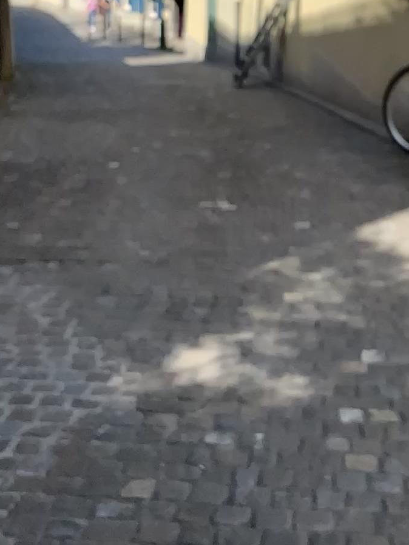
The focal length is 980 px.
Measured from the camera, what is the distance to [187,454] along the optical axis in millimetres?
2939

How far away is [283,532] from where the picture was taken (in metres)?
2.54

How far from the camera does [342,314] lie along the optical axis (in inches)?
161

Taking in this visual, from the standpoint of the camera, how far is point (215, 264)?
477cm

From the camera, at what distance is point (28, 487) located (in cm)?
278

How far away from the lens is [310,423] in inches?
123
